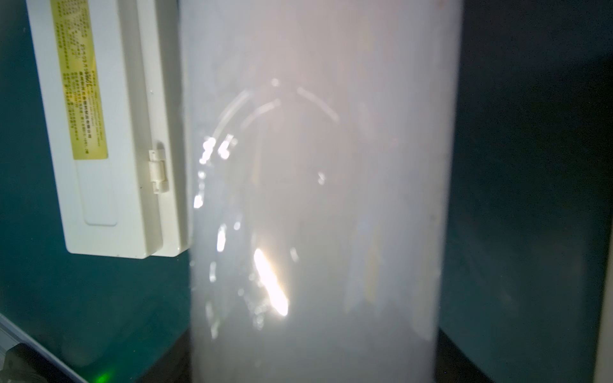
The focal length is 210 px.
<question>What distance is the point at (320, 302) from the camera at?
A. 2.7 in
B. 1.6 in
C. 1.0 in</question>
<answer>A.</answer>
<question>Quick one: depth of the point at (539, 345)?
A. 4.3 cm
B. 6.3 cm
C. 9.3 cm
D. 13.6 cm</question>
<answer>D.</answer>
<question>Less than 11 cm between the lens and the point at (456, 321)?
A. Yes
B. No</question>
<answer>B.</answer>
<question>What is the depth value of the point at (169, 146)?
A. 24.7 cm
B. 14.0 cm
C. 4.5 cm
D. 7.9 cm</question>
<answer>B.</answer>
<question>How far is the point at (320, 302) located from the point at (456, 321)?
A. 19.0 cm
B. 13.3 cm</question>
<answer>B.</answer>
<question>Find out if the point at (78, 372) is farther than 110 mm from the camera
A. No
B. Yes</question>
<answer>B.</answer>
